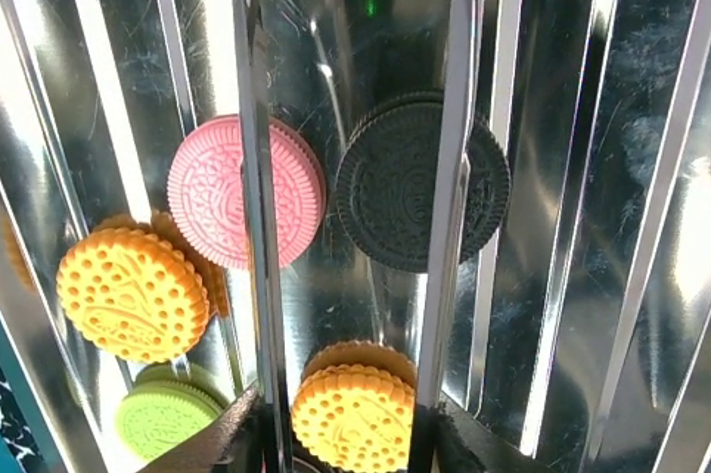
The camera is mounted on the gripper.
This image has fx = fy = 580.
- If this image were a map with north pointing down, which of the pink cookie seen at (204, 187) or the orange cookie seen at (134, 298) would lie further north?
Options: the orange cookie | the pink cookie
- the orange cookie
- Suppose the image is rotated 180 degrees. Which of the pink cookie seen at (204, 187) or the orange cookie seen at (134, 298) would end up nearer the top edge?
Options: the orange cookie | the pink cookie
- the orange cookie
